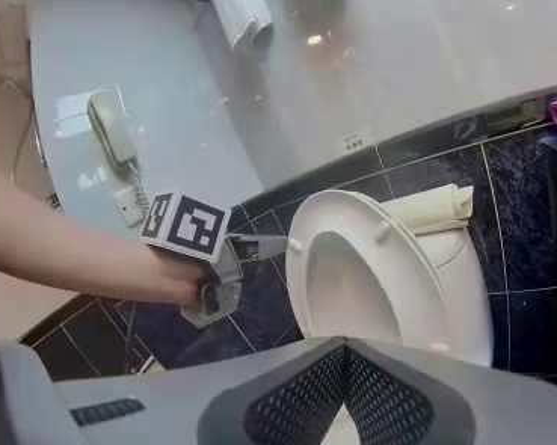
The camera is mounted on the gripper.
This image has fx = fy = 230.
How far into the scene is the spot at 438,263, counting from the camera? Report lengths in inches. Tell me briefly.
The camera sees the spot at 438,263 at a depth of 13.2 inches.
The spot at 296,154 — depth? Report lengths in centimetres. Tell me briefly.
From the viewpoint of this photo, the spot at 296,154 is 67.1 centimetres away.
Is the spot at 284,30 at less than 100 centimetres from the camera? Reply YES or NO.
YES
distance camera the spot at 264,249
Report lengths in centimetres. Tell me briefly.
The distance from the camera to the spot at 264,249 is 32.5 centimetres.
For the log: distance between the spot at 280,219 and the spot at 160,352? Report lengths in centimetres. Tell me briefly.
distance from the spot at 280,219 to the spot at 160,352 is roughly 56.2 centimetres
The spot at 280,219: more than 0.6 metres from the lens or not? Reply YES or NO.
YES
